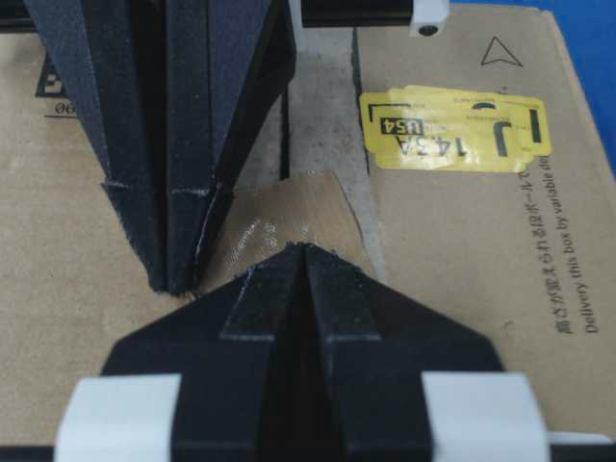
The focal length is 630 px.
Operator: The surface at x=357, y=365 and the surface at x=415, y=180: distance? Report lengths in millimeters. Leave out the unit.
Robot: 108
Operator: What's the camera depth reading for the yellow sticker @ x=452, y=130? Report lengths in millimeters. Leave out the unit. Write 'can't see it' for anything that's not in the picture.
Robot: 201
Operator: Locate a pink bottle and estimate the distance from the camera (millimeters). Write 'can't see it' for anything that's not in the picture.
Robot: can't see it
